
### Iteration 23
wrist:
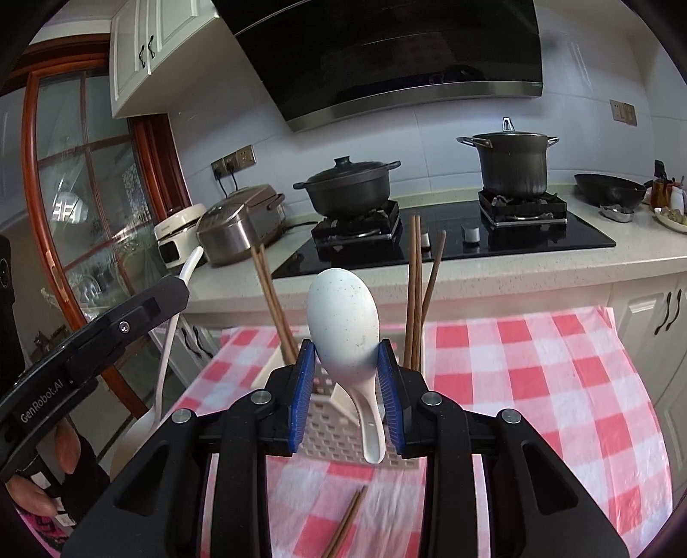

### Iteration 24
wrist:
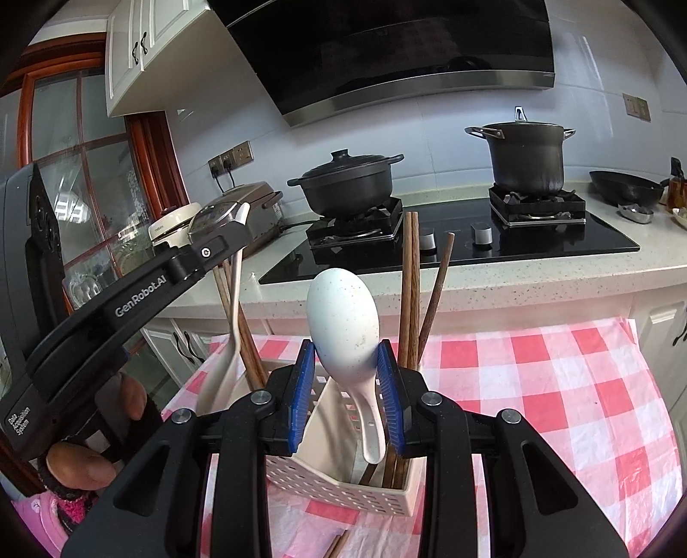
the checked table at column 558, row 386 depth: 23.7 cm.
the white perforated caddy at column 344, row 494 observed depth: 16.0 cm.
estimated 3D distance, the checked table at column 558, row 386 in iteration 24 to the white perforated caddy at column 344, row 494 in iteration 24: 28.7 cm.
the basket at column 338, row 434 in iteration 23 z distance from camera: 22.2 cm.
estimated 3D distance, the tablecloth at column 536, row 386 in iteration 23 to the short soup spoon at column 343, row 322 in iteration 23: 33.3 cm.
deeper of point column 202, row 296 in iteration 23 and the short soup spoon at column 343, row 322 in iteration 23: Point column 202, row 296 in iteration 23.
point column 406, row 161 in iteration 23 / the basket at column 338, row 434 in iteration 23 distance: 90.2 cm.
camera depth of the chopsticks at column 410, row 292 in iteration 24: 15.6 cm.
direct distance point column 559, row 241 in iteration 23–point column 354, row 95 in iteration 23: 71.7 cm.
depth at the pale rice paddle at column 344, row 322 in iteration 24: 11.1 cm.
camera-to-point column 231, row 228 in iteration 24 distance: 14.9 cm.
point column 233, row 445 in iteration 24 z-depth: 5.6 cm.
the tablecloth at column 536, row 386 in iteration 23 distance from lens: 27.3 cm.
